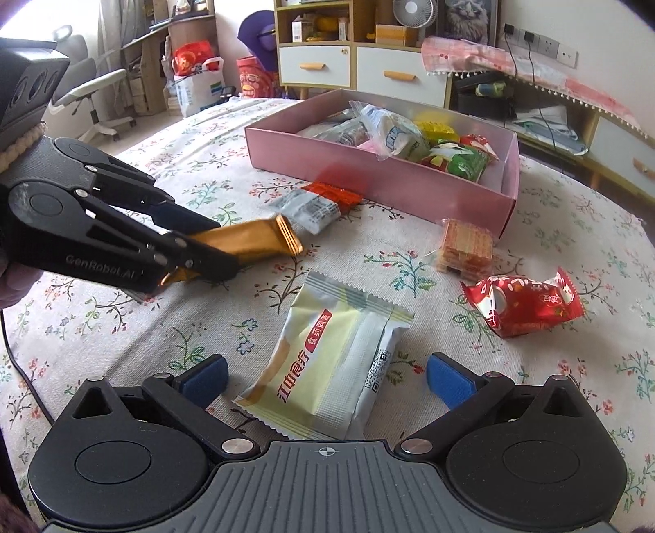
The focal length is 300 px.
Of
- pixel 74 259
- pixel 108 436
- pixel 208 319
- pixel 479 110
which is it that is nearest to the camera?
pixel 108 436

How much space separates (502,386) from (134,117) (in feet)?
9.396

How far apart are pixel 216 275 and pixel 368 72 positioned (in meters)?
1.148

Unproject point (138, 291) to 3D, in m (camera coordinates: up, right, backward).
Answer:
(-0.004, -0.084, -0.117)

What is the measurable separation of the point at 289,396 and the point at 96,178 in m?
0.164

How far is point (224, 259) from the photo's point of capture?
0.174m

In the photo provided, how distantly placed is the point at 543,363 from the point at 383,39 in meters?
1.174

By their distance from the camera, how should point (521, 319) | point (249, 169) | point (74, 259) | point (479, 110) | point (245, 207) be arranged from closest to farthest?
point (74, 259) < point (521, 319) < point (245, 207) < point (249, 169) < point (479, 110)

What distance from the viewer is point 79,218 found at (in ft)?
0.316

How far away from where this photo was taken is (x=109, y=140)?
1580 millimetres

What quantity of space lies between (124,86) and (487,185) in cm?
279.3

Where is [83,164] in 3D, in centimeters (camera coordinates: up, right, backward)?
(7.3, -15.0, -13.2)

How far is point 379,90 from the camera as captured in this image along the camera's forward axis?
0.997m

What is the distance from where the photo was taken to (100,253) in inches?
3.74

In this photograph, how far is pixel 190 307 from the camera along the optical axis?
0.174m

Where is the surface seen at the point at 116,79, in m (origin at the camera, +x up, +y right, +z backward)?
(1.448, -1.507, -1.410)

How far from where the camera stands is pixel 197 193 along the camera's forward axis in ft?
0.884

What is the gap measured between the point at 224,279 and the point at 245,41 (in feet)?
4.890

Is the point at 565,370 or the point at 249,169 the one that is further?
the point at 249,169

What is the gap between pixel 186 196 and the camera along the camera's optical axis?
0.268 metres

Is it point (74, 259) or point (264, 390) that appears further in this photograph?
point (264, 390)

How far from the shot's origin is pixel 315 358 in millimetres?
138

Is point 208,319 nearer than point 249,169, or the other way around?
point 208,319
